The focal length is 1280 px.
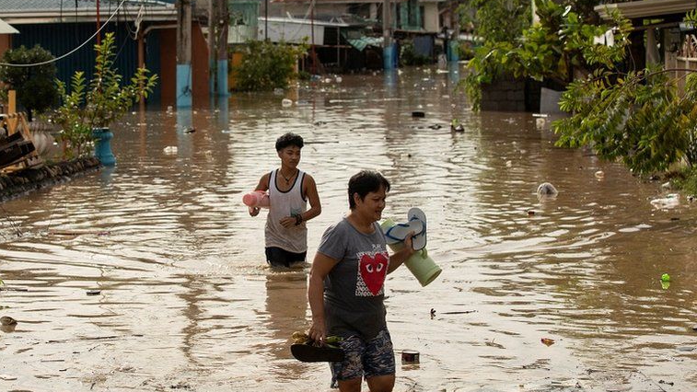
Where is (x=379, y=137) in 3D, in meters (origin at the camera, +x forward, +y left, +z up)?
(26.52, -0.65, 1.21)

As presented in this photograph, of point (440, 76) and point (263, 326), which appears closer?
point (263, 326)

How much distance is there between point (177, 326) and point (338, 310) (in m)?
2.70

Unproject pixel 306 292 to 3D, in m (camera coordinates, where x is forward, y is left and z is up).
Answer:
(10.46, 0.35, -0.78)

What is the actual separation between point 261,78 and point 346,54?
22.1 metres

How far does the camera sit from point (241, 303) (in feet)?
33.2

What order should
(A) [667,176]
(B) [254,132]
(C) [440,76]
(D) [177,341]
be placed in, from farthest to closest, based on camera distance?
(C) [440,76], (B) [254,132], (A) [667,176], (D) [177,341]

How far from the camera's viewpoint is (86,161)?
20008 millimetres

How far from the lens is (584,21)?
2969 centimetres

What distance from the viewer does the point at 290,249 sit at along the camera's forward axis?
11.2 meters

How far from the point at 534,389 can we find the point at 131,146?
18184 millimetres

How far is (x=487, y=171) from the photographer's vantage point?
19.9m

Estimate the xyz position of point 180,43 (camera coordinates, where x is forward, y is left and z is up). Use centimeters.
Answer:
(3669, 481, 437)

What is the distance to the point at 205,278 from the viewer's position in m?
11.3

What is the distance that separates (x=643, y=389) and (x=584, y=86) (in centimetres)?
724

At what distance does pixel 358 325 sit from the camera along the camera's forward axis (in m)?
6.87

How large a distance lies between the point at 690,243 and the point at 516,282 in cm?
268

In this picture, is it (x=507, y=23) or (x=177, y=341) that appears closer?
(x=177, y=341)

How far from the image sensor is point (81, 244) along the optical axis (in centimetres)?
1313

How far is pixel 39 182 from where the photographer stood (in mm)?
17964

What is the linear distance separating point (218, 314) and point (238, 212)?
5784mm

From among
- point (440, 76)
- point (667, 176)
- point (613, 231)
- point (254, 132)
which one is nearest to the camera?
point (613, 231)

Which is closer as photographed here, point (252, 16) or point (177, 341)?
point (177, 341)
